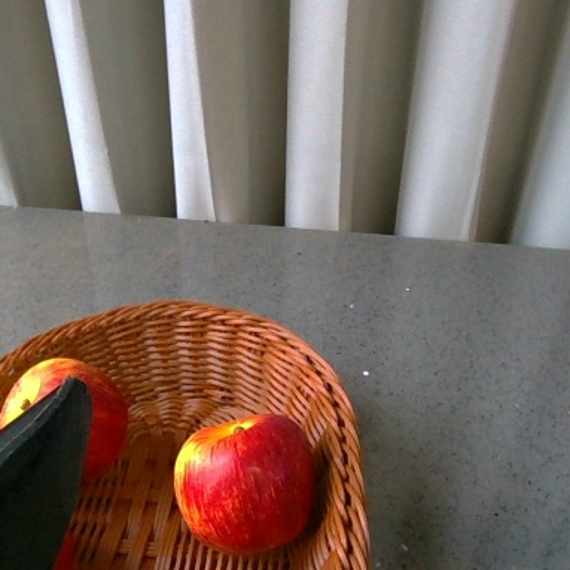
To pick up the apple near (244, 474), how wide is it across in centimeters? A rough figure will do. 7 cm
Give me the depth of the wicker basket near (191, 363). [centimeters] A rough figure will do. 43 cm
